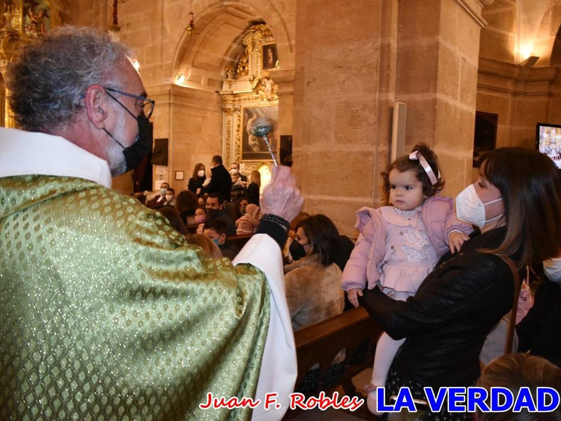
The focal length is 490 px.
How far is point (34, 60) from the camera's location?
49.6 inches

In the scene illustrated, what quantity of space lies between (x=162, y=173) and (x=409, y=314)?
10730 millimetres

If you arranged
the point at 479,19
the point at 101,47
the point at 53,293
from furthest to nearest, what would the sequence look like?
the point at 479,19, the point at 101,47, the point at 53,293

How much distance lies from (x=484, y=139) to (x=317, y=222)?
251 inches

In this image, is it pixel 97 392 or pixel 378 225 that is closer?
pixel 97 392

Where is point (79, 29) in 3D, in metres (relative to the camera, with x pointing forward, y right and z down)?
(1.33, -0.55, -0.49)

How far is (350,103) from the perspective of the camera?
13.4ft

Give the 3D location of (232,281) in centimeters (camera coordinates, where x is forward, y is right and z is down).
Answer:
(118, -12, 17)

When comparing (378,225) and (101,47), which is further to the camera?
(378,225)

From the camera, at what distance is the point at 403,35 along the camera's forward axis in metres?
4.09

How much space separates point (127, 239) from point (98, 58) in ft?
1.73

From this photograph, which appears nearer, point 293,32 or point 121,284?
point 121,284

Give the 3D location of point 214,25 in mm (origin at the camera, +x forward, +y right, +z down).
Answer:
(11575, -1572, -4385)

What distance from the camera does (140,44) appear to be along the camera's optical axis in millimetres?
11924

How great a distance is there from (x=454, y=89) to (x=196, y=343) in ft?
12.7

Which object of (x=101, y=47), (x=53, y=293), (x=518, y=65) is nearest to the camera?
(x=53, y=293)

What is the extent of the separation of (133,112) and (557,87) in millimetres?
9110

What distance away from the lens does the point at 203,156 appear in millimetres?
12623

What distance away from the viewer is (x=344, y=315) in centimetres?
270

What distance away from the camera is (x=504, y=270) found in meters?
1.48

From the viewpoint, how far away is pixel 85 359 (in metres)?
1.08

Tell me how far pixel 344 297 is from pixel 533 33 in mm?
7401

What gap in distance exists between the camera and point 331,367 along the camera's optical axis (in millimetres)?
2724
